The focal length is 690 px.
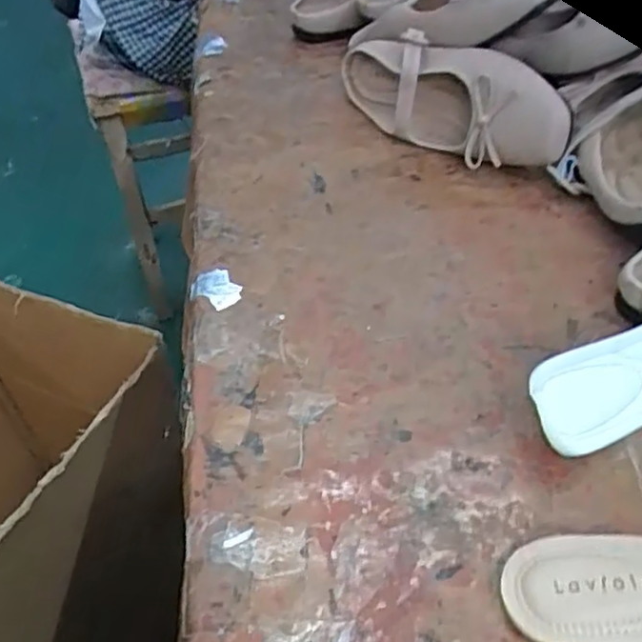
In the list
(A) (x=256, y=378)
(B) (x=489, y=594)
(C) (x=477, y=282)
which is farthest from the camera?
(C) (x=477, y=282)

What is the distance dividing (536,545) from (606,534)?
36mm

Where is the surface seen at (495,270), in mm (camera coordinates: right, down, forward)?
(127, -36, 500)

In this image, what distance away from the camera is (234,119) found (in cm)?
69.2

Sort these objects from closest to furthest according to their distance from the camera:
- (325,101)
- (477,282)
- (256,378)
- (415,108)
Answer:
1. (256,378)
2. (477,282)
3. (415,108)
4. (325,101)

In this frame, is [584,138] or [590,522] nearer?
[590,522]

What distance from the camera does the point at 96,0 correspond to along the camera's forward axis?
3.780 ft

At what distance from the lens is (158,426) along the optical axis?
0.801 meters

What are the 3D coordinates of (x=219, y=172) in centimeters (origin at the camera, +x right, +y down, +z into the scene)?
(-9.1, -13.3, 61.8)

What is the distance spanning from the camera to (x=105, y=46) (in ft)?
3.923

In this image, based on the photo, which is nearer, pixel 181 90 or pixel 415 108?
pixel 415 108

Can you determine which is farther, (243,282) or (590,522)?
(243,282)

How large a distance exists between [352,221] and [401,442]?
218 mm

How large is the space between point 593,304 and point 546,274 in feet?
0.135

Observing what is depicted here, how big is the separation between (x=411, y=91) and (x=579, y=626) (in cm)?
44.8

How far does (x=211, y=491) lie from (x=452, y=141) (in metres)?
0.402

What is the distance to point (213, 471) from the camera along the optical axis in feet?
1.289

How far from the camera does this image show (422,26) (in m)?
0.614

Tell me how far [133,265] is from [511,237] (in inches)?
47.90

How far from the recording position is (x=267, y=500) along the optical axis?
378mm

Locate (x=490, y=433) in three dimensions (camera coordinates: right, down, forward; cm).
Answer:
(9.8, 6.5, 39.9)

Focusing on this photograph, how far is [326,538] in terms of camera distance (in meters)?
0.361

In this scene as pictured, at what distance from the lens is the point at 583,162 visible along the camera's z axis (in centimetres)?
52.9
